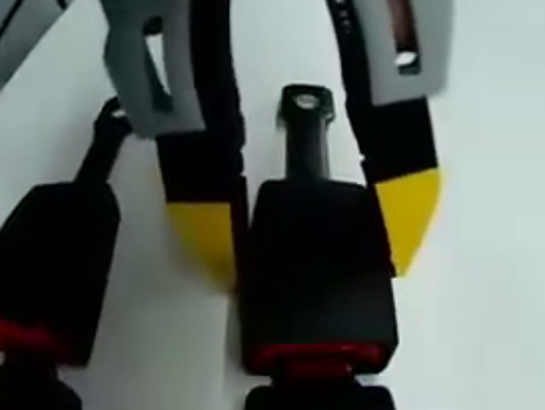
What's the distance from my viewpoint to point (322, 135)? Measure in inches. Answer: 7.9 inches
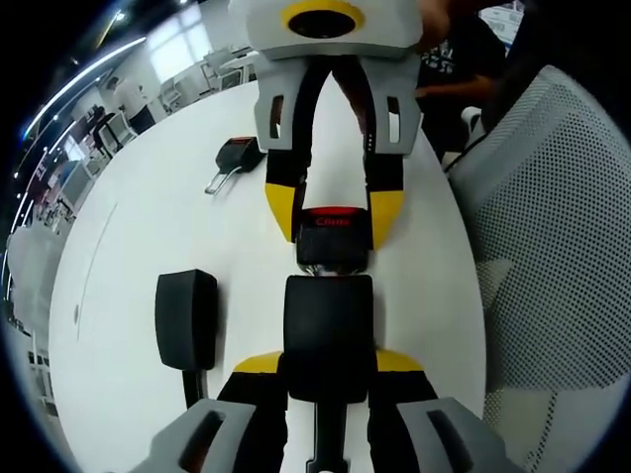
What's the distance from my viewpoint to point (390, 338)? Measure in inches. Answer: 4.6 inches
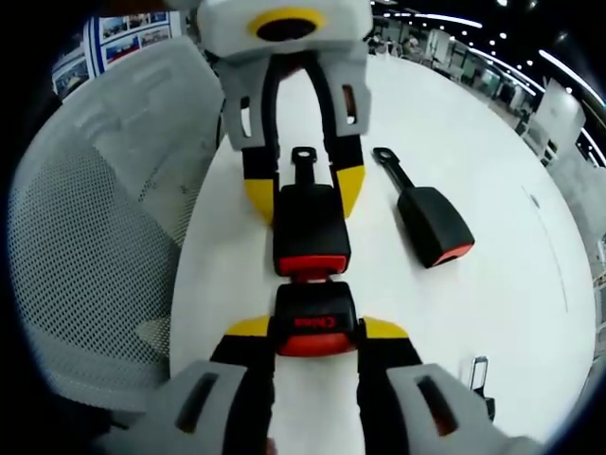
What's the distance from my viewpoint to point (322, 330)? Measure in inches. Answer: 4.0 inches
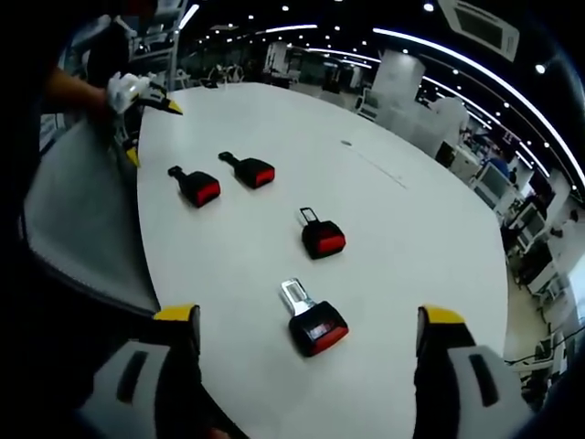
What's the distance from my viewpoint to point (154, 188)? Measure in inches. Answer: 11.4 inches
